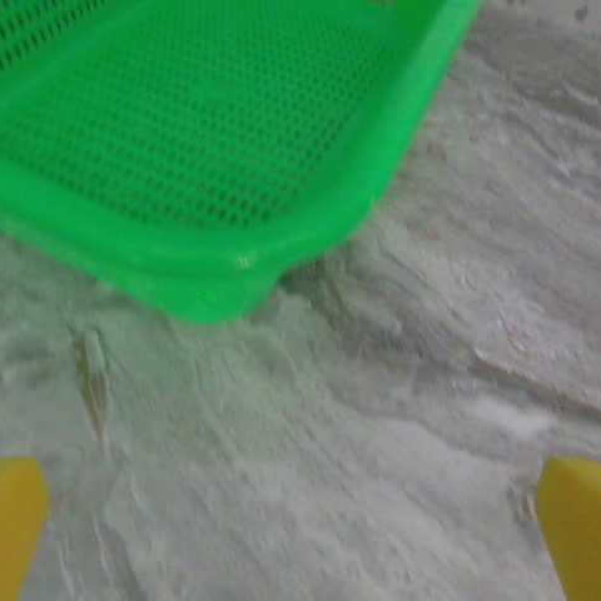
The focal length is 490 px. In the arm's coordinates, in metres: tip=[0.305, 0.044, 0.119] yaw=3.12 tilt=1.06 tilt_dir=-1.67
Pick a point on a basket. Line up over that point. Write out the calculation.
Basket: pixel (185, 149)
Spot straight below the gripper: (253, 561)
Offset right in the image: about -0.048 m
Offset up in the image: about 0.211 m
Image right, in the arm's axes = (cos(yaw), sin(yaw)) = (cos(3.12), sin(3.12)) = (-1.000, 0.022)
Image up, in the arm's axes = (-sin(yaw), cos(yaw)) = (-0.022, -1.000)
Move = offset right * image right + offset up * image up = -0.048 * (-1.000, 0.022) + 0.211 * (-0.022, -1.000) = (0.043, -0.212) m
New position = tip + move = (0.305, 0.044) + (0.043, -0.212) = (0.348, -0.168) m
Distance to move = sqrt(0.043^2 + (-0.212)^2) = 0.216 m
Lined up before moving (within 0.02 m)? 0.216 >= 0.02, so no
